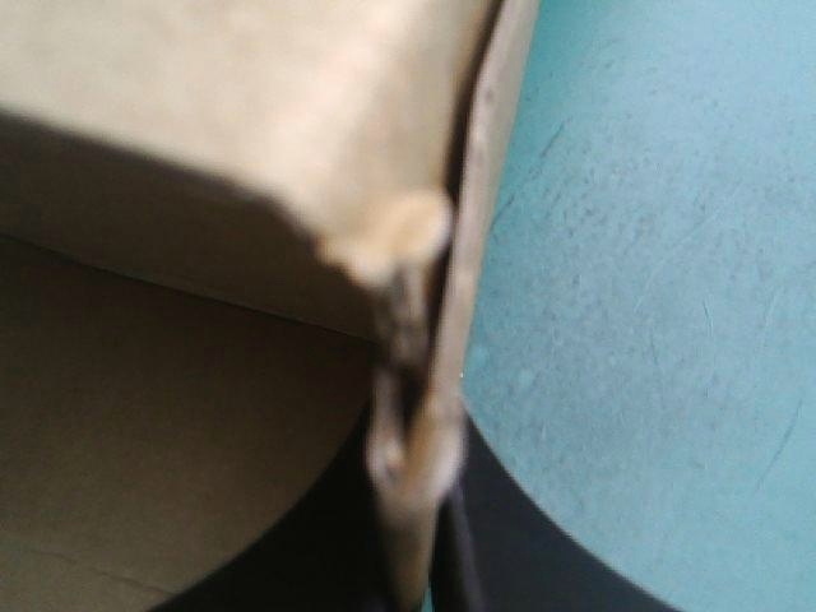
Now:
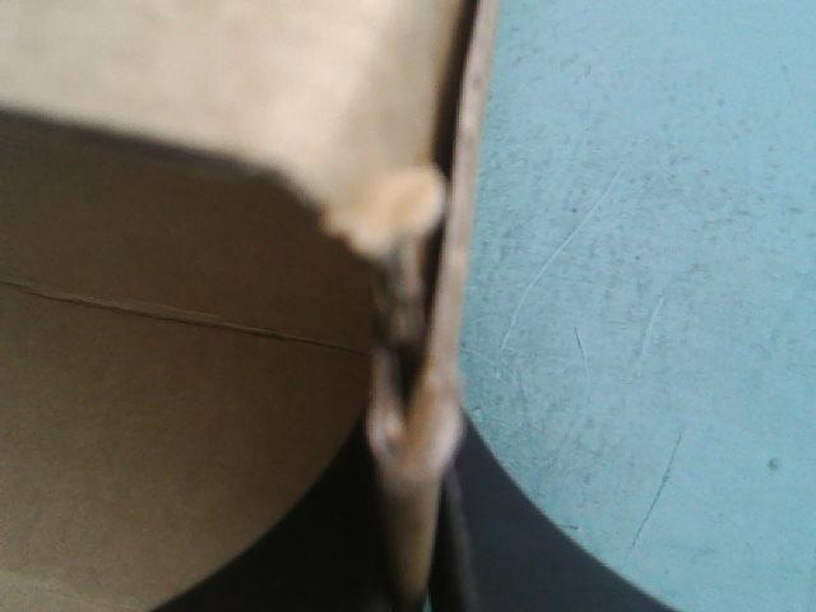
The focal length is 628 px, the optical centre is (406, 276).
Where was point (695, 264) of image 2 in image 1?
[814, 262]
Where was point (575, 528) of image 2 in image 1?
[702, 465]
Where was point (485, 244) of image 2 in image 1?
[620, 225]
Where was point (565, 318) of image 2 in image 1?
[693, 291]
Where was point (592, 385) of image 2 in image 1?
[718, 349]
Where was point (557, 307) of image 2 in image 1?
[686, 282]
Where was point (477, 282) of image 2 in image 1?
[613, 254]
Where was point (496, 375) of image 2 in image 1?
[630, 330]
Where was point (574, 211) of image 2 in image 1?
[702, 208]
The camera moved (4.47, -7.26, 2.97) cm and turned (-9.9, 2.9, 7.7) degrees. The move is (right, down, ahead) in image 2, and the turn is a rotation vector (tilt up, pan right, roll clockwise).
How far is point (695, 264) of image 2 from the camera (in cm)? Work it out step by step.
Match in image 1: (814, 262)
Lens distortion: small
With the camera's turn undone = (814, 262) rotated by (9.9, -2.9, -7.7) degrees = (767, 102)
Disparity in y = 102 - 264 = -162 px
Pixels from centre = 102 - 276 = -174 px
Depth = (focal length · move down - pixels from centre · move ahead) / disparity = (628 · (-7.26) - (-174) · 2.97) / (-162) = (-4559.28 - (-516.78)) / (-162) = -4042.5 / (-162) = 25.0 cm
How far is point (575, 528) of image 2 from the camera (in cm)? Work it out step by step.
Match in image 1: (702, 465)
Lens distortion: small
With the camera's turn undone = (702, 465) rotated by (9.9, -2.9, -7.7) degrees = (670, 312)
Disparity in y = 312 - 528 = -216 px
Pixels from centre = 312 - 276 = 36 px
Depth = (focal length · move down - pixels from centre · move ahead) / disparity = (628 · (-7.26) - 36 · 2.97) / (-216) = (-4559.28 - 106.92) / (-216) = -4666.2 / (-216) = 21.6 cm
